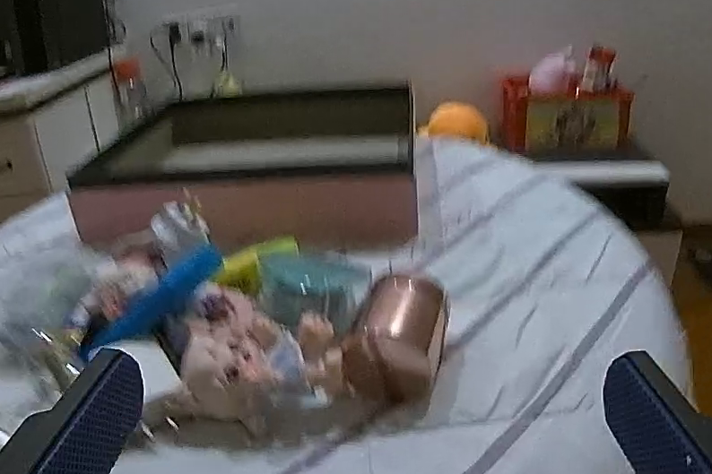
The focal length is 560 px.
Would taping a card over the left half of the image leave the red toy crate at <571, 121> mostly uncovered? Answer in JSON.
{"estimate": "yes"}
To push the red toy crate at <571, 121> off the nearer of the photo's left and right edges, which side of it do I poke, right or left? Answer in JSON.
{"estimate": "left"}
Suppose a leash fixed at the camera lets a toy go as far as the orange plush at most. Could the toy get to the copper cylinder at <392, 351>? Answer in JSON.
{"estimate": "yes"}
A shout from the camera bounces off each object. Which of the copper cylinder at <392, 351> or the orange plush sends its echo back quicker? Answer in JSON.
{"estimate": "the copper cylinder"}
